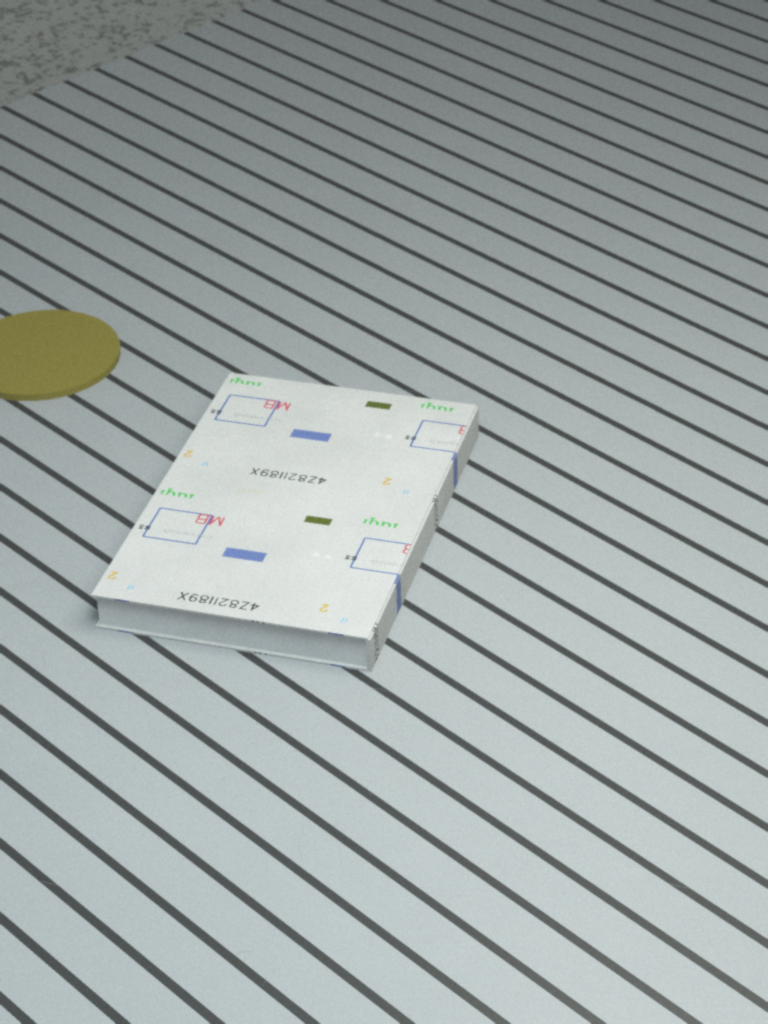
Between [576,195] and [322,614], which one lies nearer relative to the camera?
[322,614]

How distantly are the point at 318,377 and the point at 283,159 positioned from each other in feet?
0.82

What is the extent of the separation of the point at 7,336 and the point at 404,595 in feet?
1.04

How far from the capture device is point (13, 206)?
4.712 ft

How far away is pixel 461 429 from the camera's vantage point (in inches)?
47.02

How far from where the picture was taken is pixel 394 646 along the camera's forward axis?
108.8 centimetres

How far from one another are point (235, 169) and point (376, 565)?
0.44 meters

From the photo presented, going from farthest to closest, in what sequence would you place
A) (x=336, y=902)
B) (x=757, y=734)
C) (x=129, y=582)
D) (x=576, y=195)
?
(x=576, y=195) > (x=129, y=582) > (x=757, y=734) > (x=336, y=902)

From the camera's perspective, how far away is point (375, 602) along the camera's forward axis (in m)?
1.08

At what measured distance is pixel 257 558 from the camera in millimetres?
1113

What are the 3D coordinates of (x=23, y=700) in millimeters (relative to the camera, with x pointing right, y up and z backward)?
(-158, -83, -1066)

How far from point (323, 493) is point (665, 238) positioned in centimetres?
33.0

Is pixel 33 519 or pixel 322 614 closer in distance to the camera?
pixel 322 614

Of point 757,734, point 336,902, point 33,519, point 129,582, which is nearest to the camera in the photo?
point 336,902

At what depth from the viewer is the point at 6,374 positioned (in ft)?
4.19

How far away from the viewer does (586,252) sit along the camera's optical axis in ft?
4.50

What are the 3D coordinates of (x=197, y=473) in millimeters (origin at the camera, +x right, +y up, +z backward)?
(-90, 19, -1171)

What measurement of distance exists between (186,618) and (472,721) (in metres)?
0.14

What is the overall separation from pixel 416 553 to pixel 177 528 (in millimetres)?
113

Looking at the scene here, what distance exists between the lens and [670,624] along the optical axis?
1095 mm

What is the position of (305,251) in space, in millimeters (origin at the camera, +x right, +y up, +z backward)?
(-45, 148, -1382)

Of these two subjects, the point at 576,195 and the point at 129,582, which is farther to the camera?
the point at 576,195

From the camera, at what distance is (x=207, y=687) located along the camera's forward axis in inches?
42.09
